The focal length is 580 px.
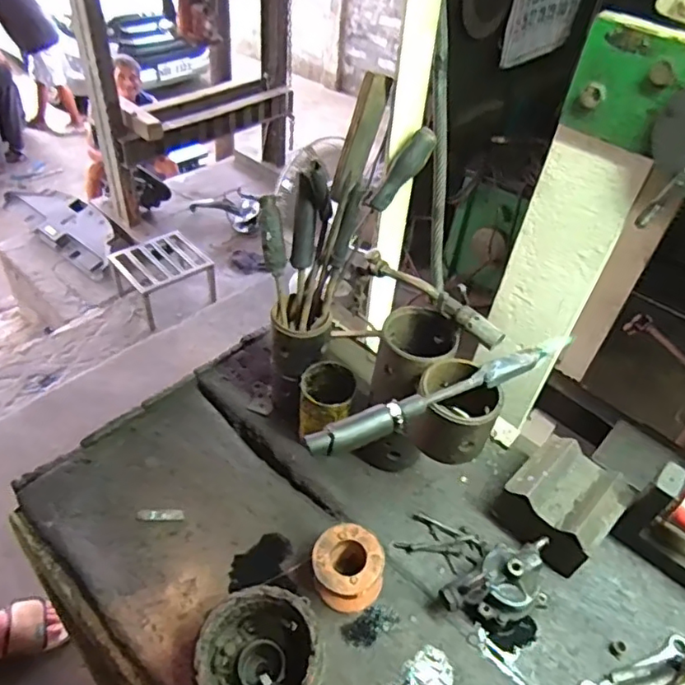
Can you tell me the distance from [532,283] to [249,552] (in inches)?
21.95

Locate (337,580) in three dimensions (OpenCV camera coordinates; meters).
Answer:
(-0.006, 0.265, 0.641)

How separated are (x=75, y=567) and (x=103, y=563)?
32 mm

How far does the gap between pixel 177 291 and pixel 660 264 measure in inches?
74.42

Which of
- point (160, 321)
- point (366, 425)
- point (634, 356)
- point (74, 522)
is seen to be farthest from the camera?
point (160, 321)

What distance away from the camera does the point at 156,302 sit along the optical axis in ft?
8.147

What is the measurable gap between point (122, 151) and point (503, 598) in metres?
2.608

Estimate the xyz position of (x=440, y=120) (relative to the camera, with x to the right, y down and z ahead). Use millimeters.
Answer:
(114, -259, 673)

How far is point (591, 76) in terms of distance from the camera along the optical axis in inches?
25.97

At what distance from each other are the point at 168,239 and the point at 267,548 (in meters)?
2.334

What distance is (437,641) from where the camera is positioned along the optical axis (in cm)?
66.5

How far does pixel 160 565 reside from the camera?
0.706m

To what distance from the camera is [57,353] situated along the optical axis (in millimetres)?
2384

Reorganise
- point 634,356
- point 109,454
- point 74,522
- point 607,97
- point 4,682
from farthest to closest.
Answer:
point 634,356
point 4,682
point 109,454
point 74,522
point 607,97

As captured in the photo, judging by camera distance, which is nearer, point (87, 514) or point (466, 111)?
point (87, 514)

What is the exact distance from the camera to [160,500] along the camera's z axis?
0.774m

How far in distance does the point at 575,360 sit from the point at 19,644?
1.415 metres

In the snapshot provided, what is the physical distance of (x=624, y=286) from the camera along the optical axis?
1.084 meters

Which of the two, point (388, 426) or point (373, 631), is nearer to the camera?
point (388, 426)

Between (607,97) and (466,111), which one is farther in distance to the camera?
(466,111)

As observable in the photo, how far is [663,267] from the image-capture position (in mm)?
2047

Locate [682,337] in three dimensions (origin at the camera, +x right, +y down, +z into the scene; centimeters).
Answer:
(120.2, -1.6, 204.3)

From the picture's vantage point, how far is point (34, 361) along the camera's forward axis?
230.4 centimetres
